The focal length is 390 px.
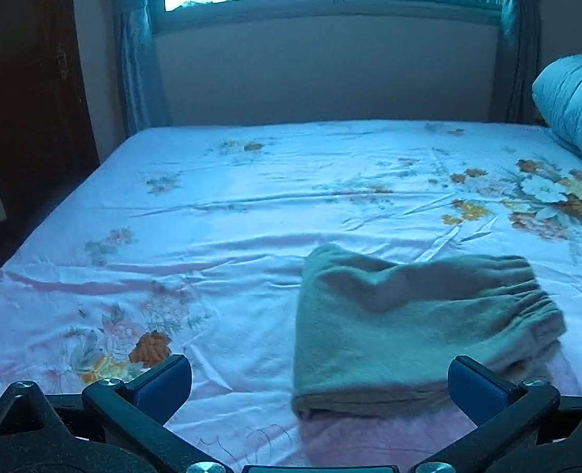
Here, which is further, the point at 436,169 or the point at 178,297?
the point at 436,169

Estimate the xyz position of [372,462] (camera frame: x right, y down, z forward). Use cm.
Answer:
(7.3, 20.9, 31.5)

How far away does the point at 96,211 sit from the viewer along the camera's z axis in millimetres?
816

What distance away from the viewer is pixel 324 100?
5.395 feet

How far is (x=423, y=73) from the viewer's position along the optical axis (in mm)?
1565

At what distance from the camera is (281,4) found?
1.49 meters

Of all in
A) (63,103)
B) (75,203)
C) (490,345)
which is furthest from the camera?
(63,103)

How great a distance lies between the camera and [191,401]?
0.40 meters

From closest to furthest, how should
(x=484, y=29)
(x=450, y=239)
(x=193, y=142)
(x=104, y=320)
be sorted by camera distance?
(x=104, y=320), (x=450, y=239), (x=193, y=142), (x=484, y=29)

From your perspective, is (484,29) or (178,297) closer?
(178,297)

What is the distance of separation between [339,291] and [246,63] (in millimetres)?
1413

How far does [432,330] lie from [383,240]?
235 millimetres

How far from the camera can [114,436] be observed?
0.249 feet

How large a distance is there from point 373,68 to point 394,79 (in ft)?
0.33

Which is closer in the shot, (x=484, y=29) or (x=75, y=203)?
(x=75, y=203)

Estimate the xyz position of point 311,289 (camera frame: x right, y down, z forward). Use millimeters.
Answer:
(24, 62, 459)

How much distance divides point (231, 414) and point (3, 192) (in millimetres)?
2367

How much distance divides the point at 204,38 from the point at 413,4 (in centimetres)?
91.8

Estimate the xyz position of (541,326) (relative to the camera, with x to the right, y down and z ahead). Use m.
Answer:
(0.256, 0.089, 0.336)

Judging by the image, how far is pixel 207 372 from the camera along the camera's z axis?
43.5 centimetres

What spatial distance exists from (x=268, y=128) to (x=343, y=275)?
0.91 meters

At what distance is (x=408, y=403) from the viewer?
1.150 feet

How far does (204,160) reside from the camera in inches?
40.94
